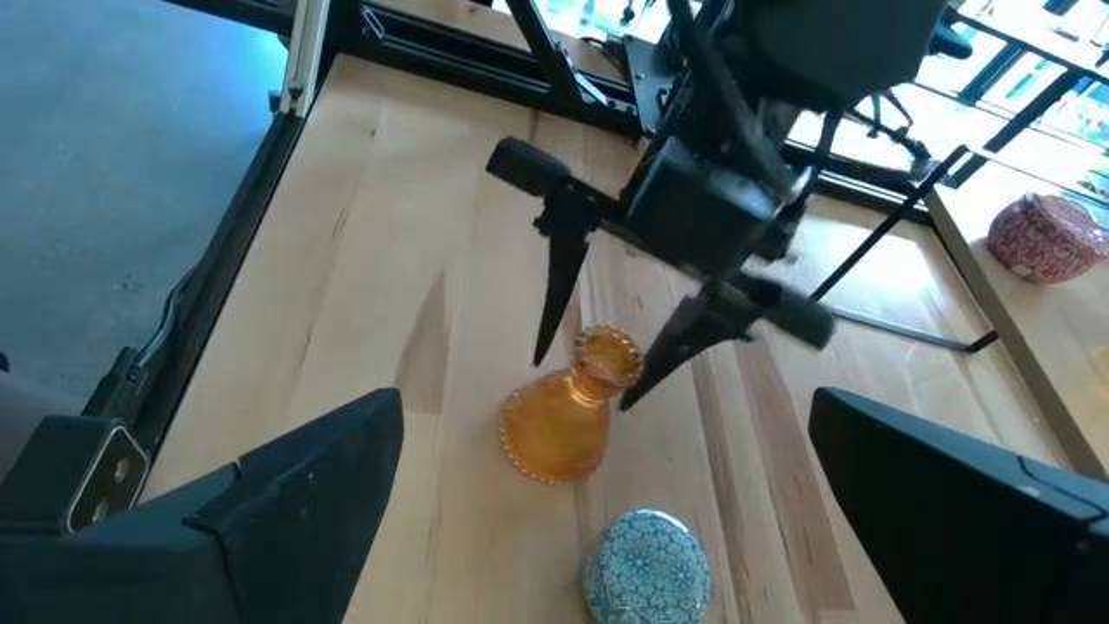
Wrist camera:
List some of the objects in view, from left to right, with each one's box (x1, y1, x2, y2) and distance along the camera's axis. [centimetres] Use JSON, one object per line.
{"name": "teal patterned round container", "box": [582, 510, 710, 624], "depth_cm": 28.0}
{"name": "red patterned round container", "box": [988, 194, 1109, 284], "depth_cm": 35.7}

